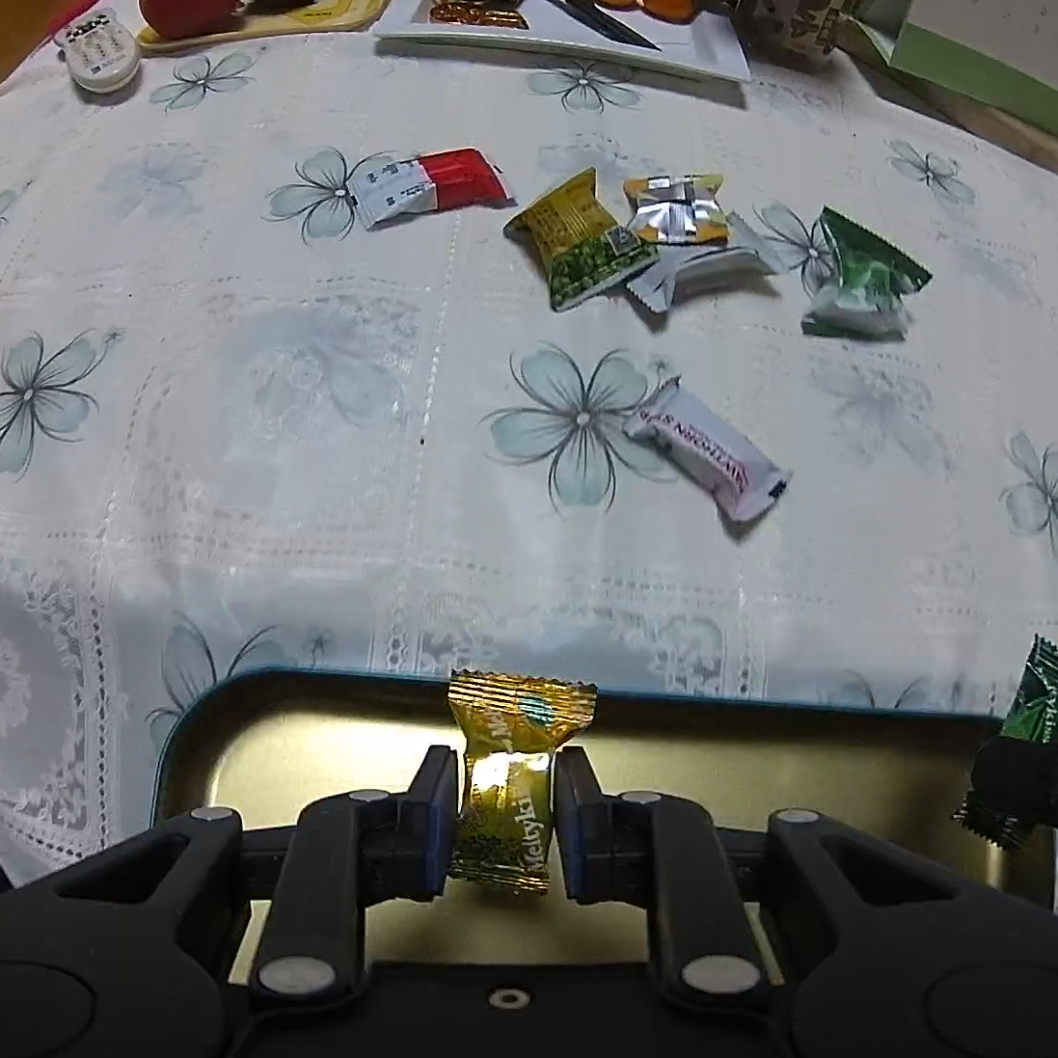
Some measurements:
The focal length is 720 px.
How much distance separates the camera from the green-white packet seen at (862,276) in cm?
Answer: 29.9
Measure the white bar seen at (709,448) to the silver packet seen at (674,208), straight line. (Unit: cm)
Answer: 12.8
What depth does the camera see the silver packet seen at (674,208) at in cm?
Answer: 29.7
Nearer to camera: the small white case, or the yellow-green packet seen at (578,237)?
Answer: yellow-green packet
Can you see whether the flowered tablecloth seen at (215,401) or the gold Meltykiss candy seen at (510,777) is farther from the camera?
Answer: flowered tablecloth
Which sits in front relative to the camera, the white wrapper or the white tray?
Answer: white wrapper
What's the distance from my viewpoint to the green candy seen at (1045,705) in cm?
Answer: 15.5
